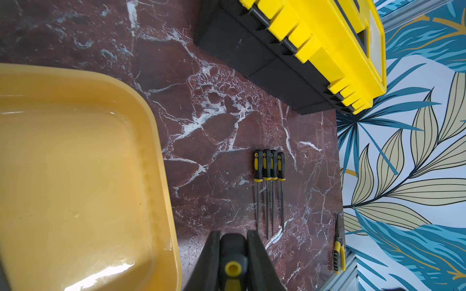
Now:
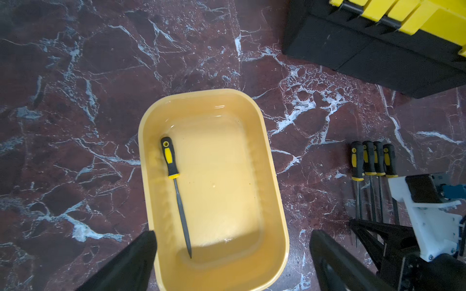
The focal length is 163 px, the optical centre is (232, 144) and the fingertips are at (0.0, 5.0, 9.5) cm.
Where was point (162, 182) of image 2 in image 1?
out of view
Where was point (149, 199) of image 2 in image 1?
out of view
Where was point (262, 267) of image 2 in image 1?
out of view
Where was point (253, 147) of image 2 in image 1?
[145, 156]
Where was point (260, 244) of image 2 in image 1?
[151, 276]
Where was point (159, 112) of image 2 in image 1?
out of view
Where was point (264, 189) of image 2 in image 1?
[156, 210]
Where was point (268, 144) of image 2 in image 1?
[159, 155]
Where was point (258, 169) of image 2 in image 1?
[151, 185]
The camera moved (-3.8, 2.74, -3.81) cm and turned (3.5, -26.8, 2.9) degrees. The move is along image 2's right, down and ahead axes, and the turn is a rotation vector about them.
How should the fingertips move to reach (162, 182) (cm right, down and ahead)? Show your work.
Match in image 1: out of view, so can't triangulate
Estimated depth ~ 24.5 cm
Right of the camera ~ -10.5 cm
Down from the camera ~ 5.3 cm
From the fingertips = (right, down, depth) - fingertips = (-10.5, 5.3, 24.5) - (0.0, 5.0, 9.5) = (-10.5, 0.3, 15.0) cm
Is that point where the fingertips would close? no
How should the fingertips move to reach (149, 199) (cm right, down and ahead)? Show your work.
Match in image 1: out of view, so can't triangulate
Estimated depth ~ 19.2 cm
Right of the camera ~ -9.8 cm
Down from the camera ~ 6.0 cm
From the fingertips = (right, down, depth) - fingertips = (-9.8, 6.0, 19.2) - (0.0, 5.0, 9.5) = (-9.8, 1.0, 9.7) cm
Is that point where the fingertips would close? no
